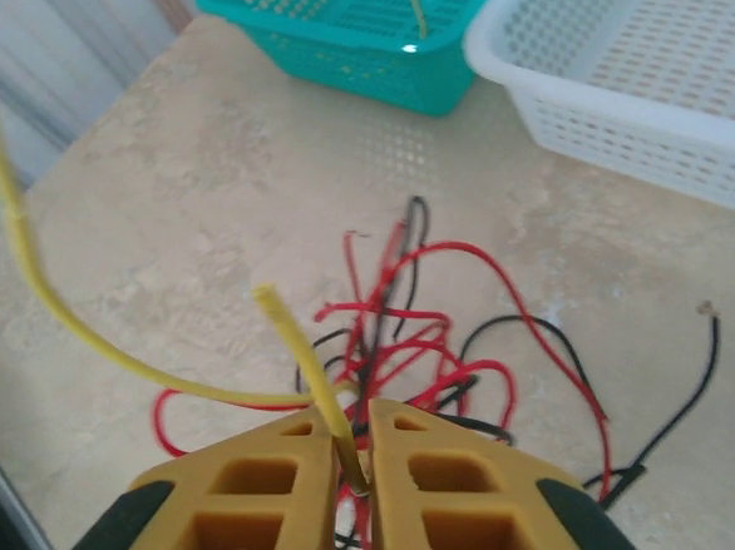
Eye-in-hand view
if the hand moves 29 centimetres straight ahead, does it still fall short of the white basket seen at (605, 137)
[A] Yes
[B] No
[B]
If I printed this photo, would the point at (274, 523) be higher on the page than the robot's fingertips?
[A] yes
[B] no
[B]
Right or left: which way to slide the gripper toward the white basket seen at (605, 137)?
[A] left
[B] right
[B]
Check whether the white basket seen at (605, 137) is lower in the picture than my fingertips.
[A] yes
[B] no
[B]
